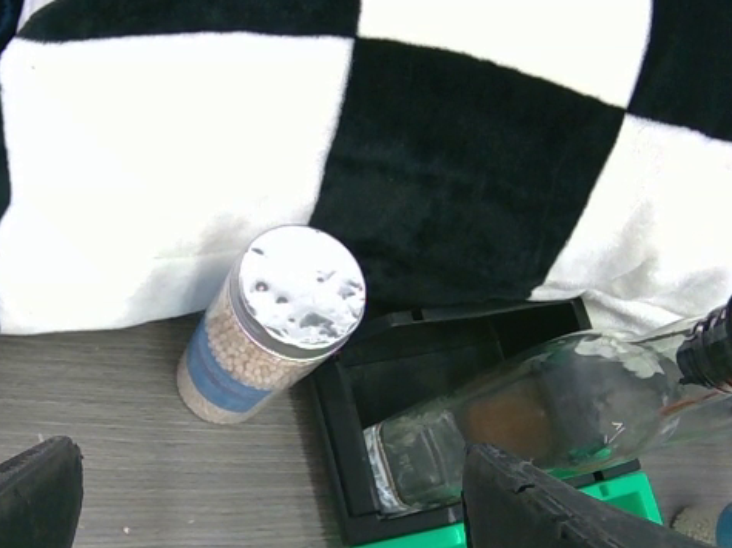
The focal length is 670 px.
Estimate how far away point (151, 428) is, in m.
0.390
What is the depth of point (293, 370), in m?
0.297
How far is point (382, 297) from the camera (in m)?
0.387
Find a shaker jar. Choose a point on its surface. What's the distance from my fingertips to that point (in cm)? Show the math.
Where the fingertips would meet: pixel (270, 453), depth ~ 14.9 cm
Shaker jar: pixel (284, 314), depth ~ 27.1 cm
Forward = object depth - fingertip depth = 27.1 - 14.9 = 12.2 cm
Right of the fingertips ~ 0.4 cm
Down from the fingertips ~ -4.2 cm
Straight-line distance = sqrt(forward**2 + right**2 + down**2) = sqrt(12.2**2 + 0.4**2 + (-4.2)**2) = 12.9 cm
